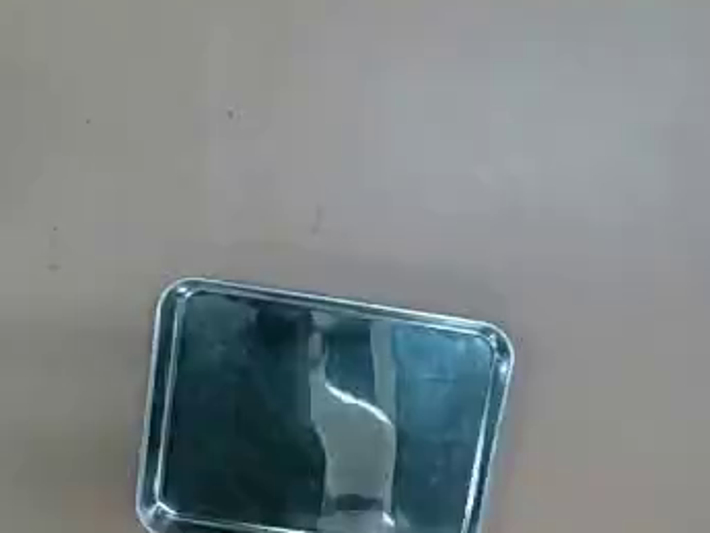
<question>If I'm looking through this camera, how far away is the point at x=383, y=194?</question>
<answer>approximately 59.4 cm</answer>
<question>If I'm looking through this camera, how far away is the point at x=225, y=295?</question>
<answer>approximately 60.0 cm</answer>
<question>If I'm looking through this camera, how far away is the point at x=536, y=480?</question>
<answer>approximately 60.1 cm</answer>
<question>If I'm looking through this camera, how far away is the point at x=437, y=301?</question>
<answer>approximately 59.7 cm</answer>
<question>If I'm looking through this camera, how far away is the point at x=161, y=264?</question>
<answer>approximately 60.5 cm</answer>
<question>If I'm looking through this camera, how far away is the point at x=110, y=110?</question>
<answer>approximately 59.9 cm</answer>
